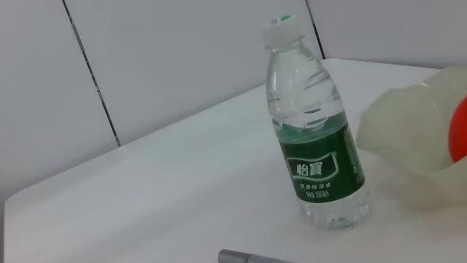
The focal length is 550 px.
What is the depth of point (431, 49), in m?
0.76
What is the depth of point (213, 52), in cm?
94.5
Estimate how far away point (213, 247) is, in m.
0.49
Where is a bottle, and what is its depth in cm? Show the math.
Location: (304, 102)
Edges: (277, 19), (344, 227)
Size in pixels = √((344 - 277)² + (227 - 19)²) = 219 px
Actual size ≈ 17.8 cm
Depth = focal length · actual size / size in pixels = 550 · 17.8 / 219 = 44.7 cm
